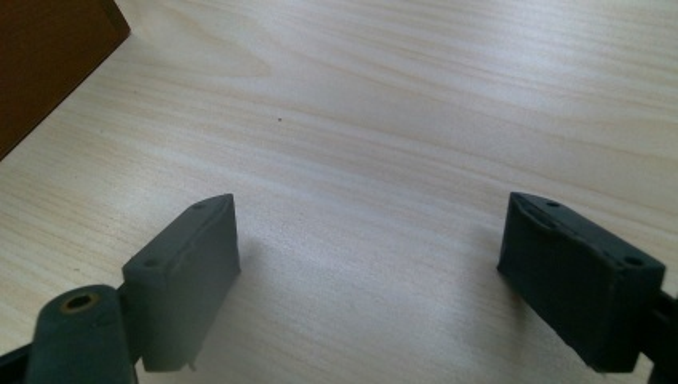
dist the spot at pixel (271, 367) to the spot at pixel (93, 61)? Answer in cm.
Answer:
I'd say 13.9cm.
Tell me the distance from the camera to the spot at pixel (139, 80). Answer in cm.
Answer:
Its depth is about 13.8cm.
Need the farther of the spot at pixel (421, 156) and the spot at pixel (93, 61) from the camera.
Answer:
The spot at pixel (93, 61) is the more distant one.
How far back from the lens is the spot at pixel (274, 95)? Answer in cm.
Answer:
13.4cm.
